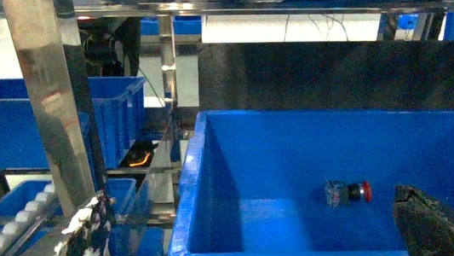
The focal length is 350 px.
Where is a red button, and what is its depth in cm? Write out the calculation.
Position in the image: (347, 193)
Edge pixels: (324, 194), (371, 194)
Span in the image = 371 - 324 = 47 px
True span ≈ 7.7 cm
Distance from the camera = focal length · true span / span in the image = 350 · 7.7 / 47 = 57.3 cm
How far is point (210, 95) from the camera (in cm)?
57.1
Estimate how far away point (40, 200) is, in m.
0.667
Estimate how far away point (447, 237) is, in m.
0.080
